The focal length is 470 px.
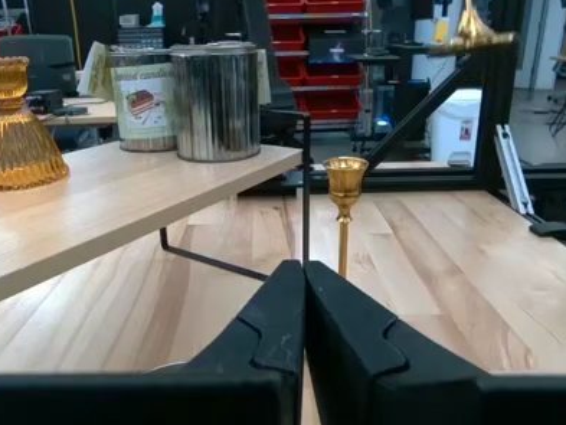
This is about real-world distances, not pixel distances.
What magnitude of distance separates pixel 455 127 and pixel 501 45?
3237mm

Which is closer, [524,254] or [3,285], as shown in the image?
[3,285]

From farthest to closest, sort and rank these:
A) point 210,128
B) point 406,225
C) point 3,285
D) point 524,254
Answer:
point 406,225, point 524,254, point 210,128, point 3,285

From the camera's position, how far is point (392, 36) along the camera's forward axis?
149.83 inches

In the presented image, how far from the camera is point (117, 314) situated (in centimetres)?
43.8

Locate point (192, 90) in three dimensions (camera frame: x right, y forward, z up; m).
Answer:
(-0.074, 0.376, 0.100)

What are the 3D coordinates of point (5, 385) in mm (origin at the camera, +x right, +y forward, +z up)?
(-21, 34, -13)

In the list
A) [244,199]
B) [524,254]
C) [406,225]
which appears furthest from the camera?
[244,199]

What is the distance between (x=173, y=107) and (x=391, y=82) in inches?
135.68

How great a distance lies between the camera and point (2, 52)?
288.5 cm

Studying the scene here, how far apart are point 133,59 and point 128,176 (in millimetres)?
119

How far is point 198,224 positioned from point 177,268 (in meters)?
0.133

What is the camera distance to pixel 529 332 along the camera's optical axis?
1.365ft

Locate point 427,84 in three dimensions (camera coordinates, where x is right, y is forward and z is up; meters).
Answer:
(1.087, 3.566, 0.974)

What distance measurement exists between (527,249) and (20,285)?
54.5cm

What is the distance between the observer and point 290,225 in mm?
640

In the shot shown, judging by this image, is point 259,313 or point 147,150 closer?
point 259,313

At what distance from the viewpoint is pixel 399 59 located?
353.8 cm

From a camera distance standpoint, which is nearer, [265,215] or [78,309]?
[78,309]

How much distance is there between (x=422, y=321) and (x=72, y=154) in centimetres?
35.8

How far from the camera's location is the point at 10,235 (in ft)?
0.824

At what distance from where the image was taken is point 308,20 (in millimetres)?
3616

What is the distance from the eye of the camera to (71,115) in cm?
198.6
